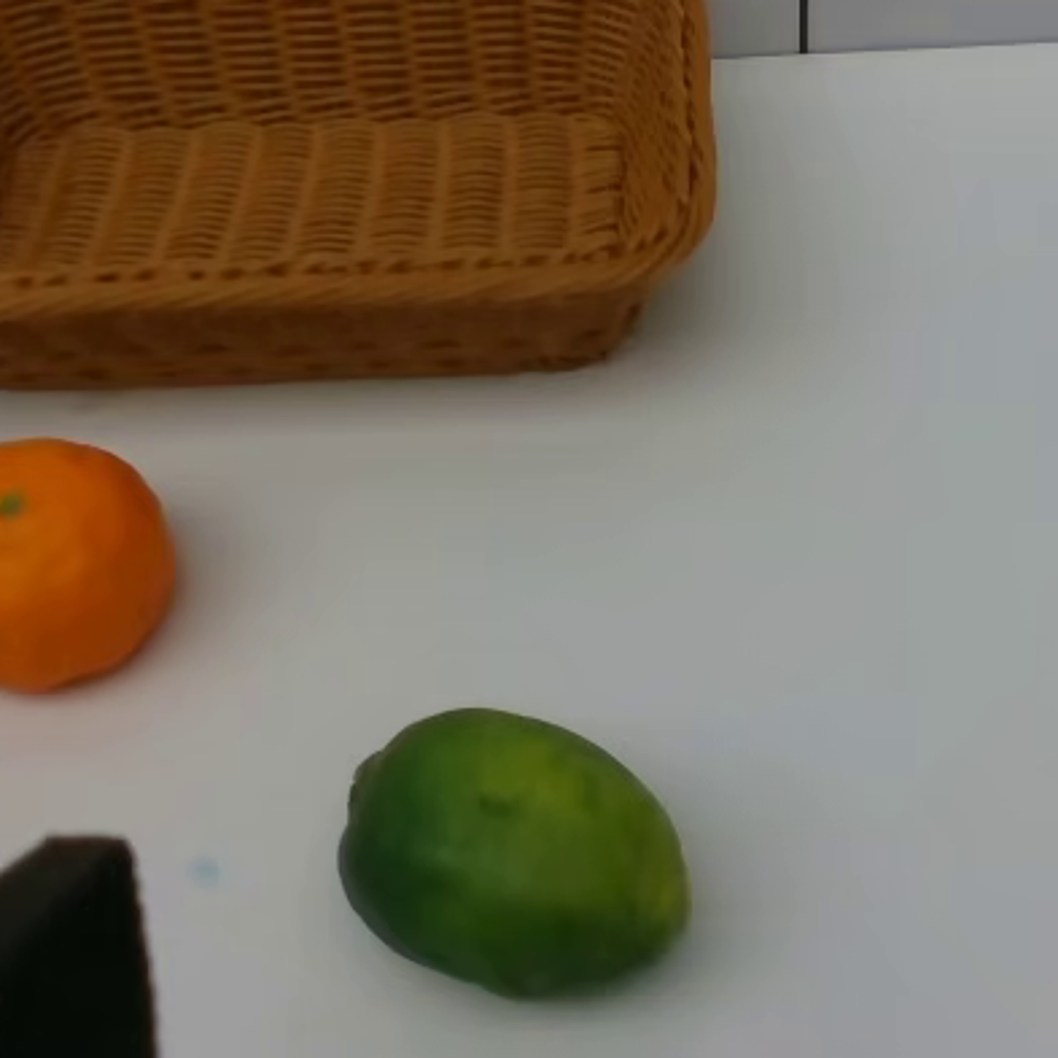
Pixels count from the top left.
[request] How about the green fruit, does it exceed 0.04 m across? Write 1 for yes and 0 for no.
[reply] 1
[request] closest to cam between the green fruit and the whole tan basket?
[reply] green fruit
